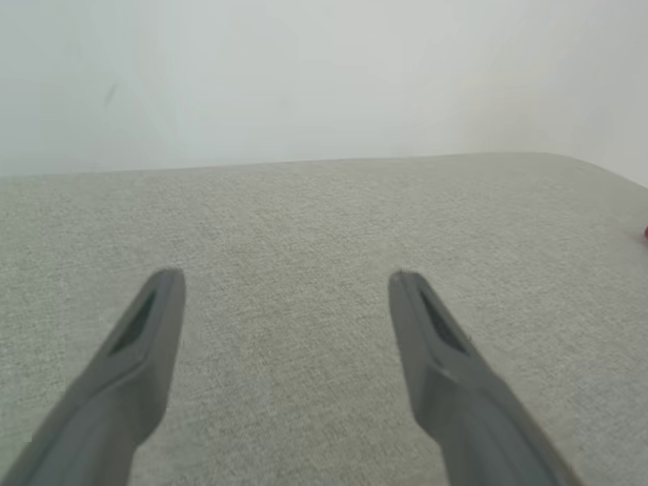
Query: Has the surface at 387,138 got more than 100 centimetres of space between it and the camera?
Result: No.
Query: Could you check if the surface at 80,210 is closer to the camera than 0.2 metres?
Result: No.
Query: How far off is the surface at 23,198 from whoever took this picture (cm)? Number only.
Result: 25.0
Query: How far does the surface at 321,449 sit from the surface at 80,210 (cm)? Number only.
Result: 17.3
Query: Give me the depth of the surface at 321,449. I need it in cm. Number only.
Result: 15.0
